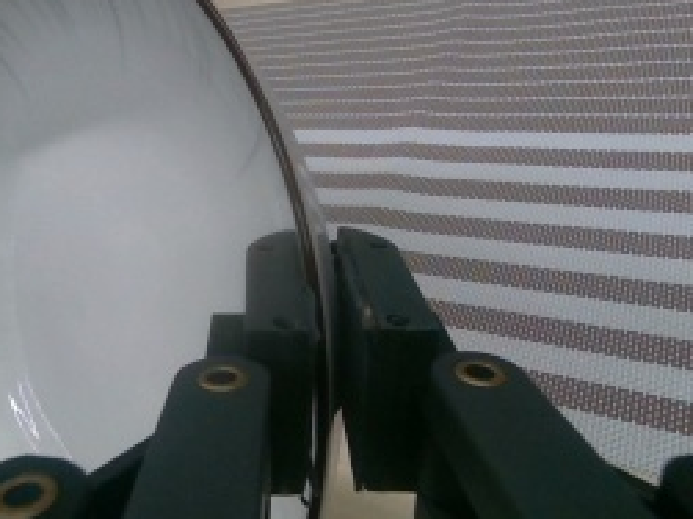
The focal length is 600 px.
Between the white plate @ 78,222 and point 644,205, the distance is 21.9 centimetres.
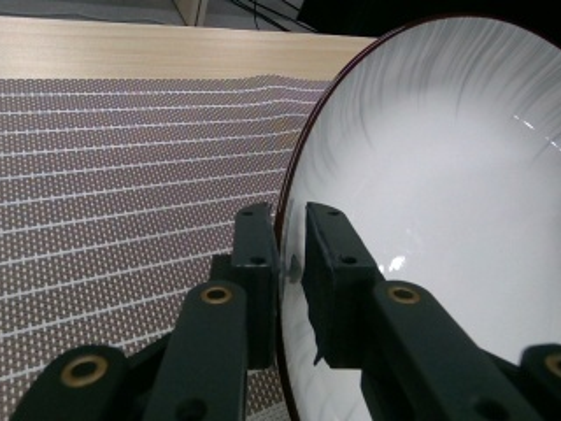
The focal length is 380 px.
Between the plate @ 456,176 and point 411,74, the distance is 5.4 centimetres.
